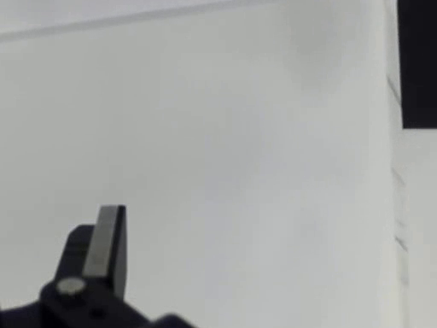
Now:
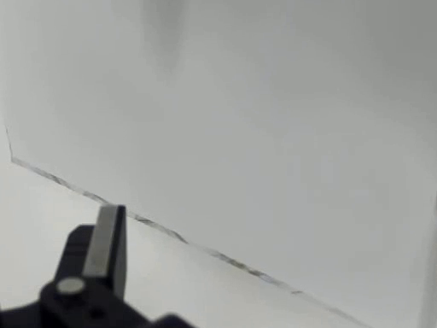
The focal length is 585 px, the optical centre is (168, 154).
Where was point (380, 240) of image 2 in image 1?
[362, 306]
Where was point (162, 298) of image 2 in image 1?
out of view
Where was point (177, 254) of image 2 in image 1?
out of view
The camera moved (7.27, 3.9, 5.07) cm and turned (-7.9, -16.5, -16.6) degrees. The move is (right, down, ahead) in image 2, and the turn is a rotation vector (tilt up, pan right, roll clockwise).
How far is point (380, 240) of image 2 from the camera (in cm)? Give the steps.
In image 1: (362, 306)
Lens distortion: small
Without the rotation = (362, 306) rotated by (7.9, 16.5, 16.6) degrees = (512, 317)
Disparity in x = 512 - 380 = 132 px
Pixels from centre = 512 - 168 = 344 px
Depth = (focal length * move right - pixels from centre * move ahead) / disparity = (585 * 7.27 - 344 * 5.07) / 132 = (4252.95 - 1744.08) / 132 = 2508.87 / 132 = 19.0 cm
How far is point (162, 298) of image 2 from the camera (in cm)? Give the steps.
In image 1: out of view, so can't triangulate
Estimated depth ~ 32.4 cm
